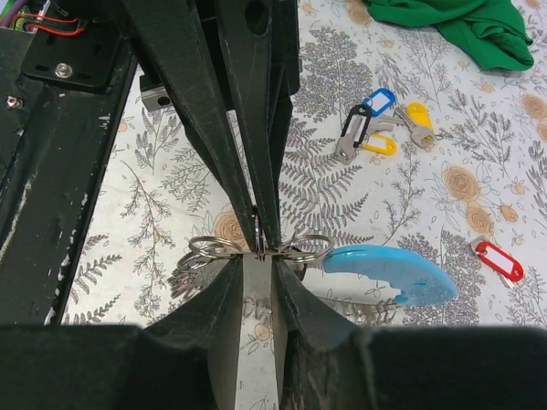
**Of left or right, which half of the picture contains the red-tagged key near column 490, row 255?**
right

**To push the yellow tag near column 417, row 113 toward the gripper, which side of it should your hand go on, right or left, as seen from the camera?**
right

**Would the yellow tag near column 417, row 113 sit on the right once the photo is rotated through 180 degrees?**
no

